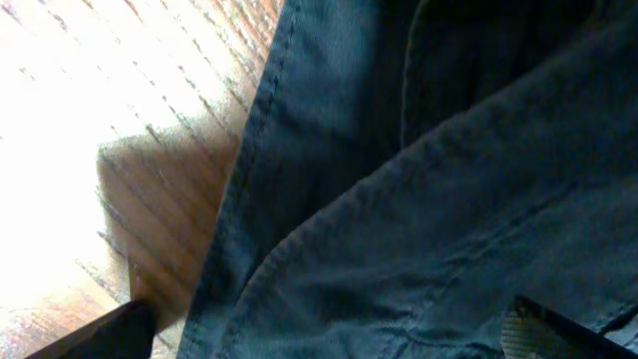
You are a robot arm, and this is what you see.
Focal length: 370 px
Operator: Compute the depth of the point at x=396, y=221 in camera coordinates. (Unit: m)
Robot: 0.087m
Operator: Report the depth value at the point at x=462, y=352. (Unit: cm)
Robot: 10.7cm
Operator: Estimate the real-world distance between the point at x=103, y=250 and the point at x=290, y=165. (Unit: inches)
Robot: 1.9in
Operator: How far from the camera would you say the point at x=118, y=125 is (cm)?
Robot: 7.7cm
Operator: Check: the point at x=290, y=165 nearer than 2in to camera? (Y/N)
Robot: N
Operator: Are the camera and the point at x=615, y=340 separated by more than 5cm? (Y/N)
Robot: Y
